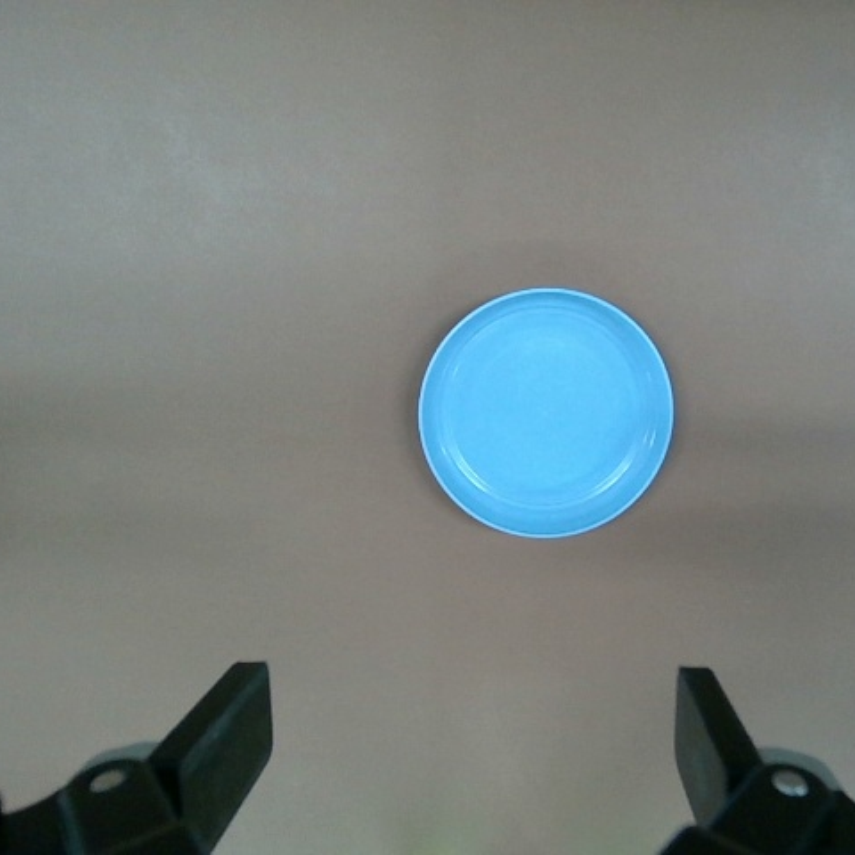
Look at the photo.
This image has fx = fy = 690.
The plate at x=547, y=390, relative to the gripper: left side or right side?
right
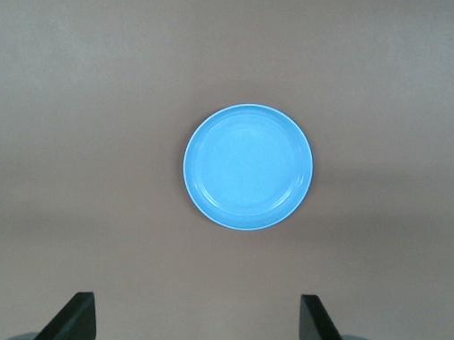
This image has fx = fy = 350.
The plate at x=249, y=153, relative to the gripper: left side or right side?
right
